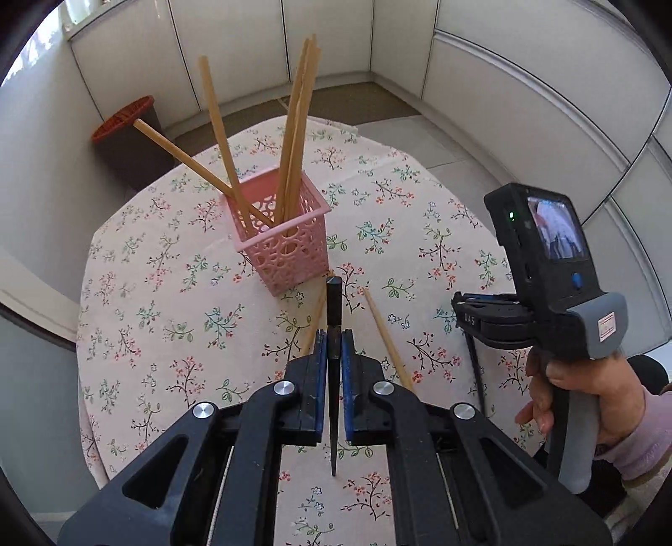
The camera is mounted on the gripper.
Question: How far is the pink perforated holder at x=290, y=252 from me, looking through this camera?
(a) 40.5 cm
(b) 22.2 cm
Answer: (b)

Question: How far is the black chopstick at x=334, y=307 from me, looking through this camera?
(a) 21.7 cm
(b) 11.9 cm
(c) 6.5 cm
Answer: (b)

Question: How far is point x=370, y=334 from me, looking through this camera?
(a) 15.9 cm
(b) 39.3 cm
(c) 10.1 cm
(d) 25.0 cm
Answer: (d)

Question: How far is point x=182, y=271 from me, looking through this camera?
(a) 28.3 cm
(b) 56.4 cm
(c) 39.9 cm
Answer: (a)

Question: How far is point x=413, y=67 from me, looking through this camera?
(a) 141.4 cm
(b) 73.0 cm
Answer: (b)

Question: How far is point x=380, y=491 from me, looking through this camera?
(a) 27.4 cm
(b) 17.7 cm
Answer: (b)

